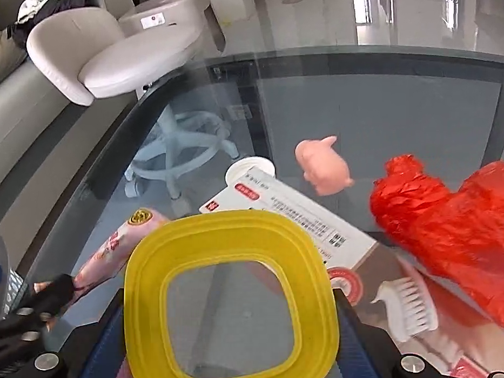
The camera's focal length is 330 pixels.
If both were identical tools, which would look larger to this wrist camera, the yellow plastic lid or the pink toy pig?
the yellow plastic lid
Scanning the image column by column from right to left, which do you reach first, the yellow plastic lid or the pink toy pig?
the pink toy pig
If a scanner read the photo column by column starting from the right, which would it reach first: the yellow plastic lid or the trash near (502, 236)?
the trash
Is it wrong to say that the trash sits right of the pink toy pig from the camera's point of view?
no
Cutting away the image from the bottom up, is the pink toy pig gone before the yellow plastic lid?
no
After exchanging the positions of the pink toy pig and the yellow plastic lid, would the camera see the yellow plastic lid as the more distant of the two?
yes
